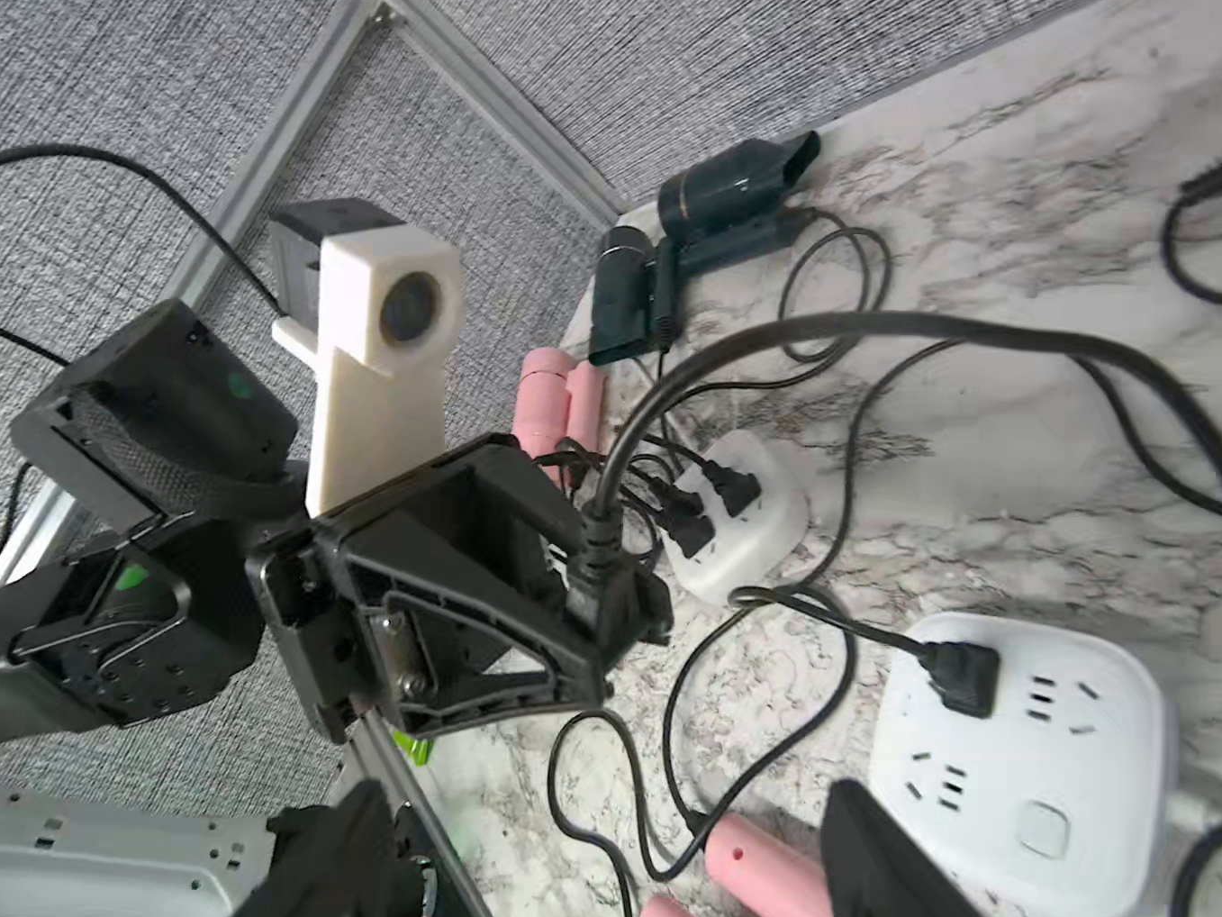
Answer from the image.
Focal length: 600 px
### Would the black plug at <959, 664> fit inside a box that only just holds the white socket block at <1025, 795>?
yes

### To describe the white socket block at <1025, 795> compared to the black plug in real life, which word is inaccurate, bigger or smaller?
smaller

